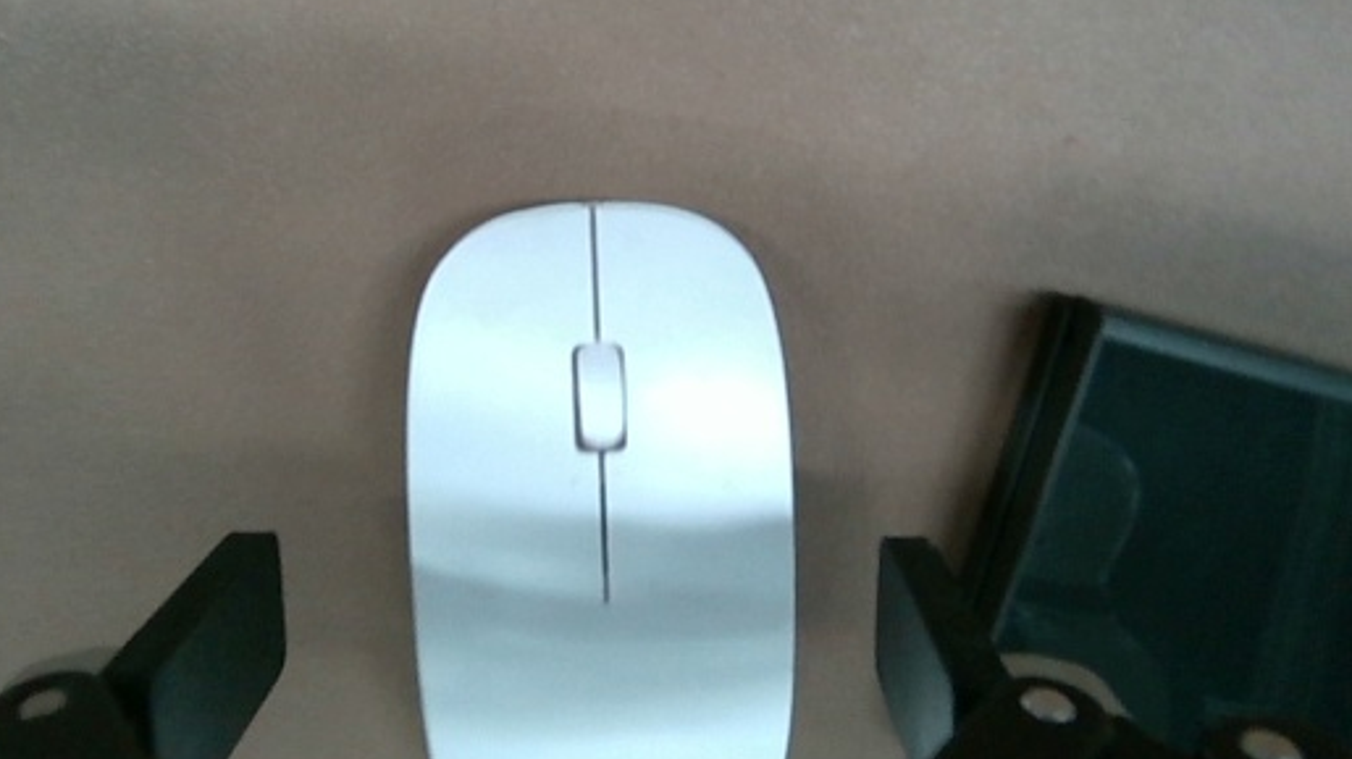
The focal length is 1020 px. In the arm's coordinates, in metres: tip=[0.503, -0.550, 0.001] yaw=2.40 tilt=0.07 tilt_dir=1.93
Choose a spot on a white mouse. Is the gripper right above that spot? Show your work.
White mouse: at (599, 510)
Going straight down, the gripper lands at: (582, 616)
Offset right in the image ≈ 0.003 m
Offset up in the image ≈ 0.022 m
Image right, in the arm's axes = (cos(yaw), sin(yaw)) = (cos(2.40), sin(2.40)) = (-0.737, 0.675)
Image up, in the arm's axes = (-sin(yaw), cos(yaw)) = (-0.675, -0.737)
Move = offset right × image right + offset up × image up = 0.003 × (-0.737, 0.675) + 0.022 × (-0.675, -0.737) = (-0.017, -0.014) m
Target = tip + move = (0.503, -0.550) + (-0.017, -0.014) = (0.486, -0.564) m
Length of the move = √((-0.017)² + (-0.014)²) = 0.022 m
Lined up (within 0.02 m)? 0.022 ≥ 0.02, so no
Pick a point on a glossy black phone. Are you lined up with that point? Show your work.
Glossy black phone: at (1229, 521)
Going straight down, the gripper lands at: (582, 616)
Offset right in the image ≈ 0.104 m
Offset up in the image ≈ 0.014 m
Image right, in the arm's axes = (cos(yaw), sin(yaw)) = (cos(2.40), sin(2.40)) = (-0.737, 0.675)
Image up, in the arm's axes = (-sin(yaw), cos(yaw)) = (-0.675, -0.737)
Move = offset right × image right + offset up × image up = 0.104 × (-0.737, 0.675) + 0.014 × (-0.675, -0.737) = (-0.086, 0.060) m
Target = tip + move = (0.503, -0.550) + (-0.086, 0.060) = (0.417, -0.490) m
Length of the move = √((-0.086)² + 0.060²) = 0.105 m
Lined up (within 0.02 m)? 0.105 ≥ 0.02, so no
